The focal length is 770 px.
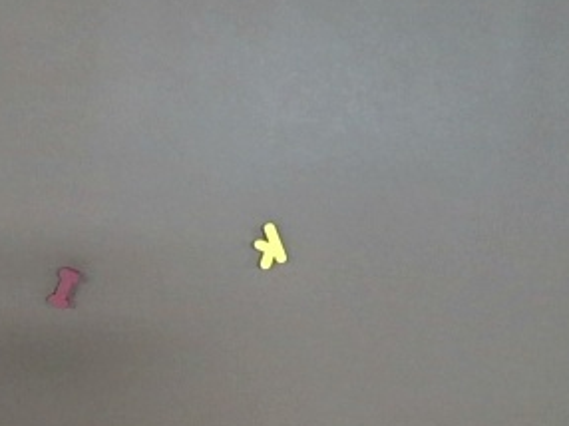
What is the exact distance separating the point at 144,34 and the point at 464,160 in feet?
0.903

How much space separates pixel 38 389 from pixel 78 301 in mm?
79

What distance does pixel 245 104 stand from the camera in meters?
0.615

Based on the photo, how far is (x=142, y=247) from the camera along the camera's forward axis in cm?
61.3

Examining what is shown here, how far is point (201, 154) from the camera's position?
613mm

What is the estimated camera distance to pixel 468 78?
63.6 cm

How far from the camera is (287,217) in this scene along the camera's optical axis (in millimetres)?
626

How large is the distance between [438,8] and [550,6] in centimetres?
8.9

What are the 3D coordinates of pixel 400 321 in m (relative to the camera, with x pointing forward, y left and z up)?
(0.645, -0.092, -0.087)

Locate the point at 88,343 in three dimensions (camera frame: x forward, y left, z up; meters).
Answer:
(0.613, 0.159, -0.106)

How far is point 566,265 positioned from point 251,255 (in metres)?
0.255

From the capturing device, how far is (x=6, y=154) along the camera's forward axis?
593 mm

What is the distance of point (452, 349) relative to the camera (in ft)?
2.141

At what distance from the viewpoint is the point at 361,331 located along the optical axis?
2.105ft

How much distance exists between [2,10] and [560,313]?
0.511 metres

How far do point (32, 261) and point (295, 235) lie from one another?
21.3 cm

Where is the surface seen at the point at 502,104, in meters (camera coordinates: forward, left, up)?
(0.642, -0.172, 0.087)

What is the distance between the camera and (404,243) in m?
0.640
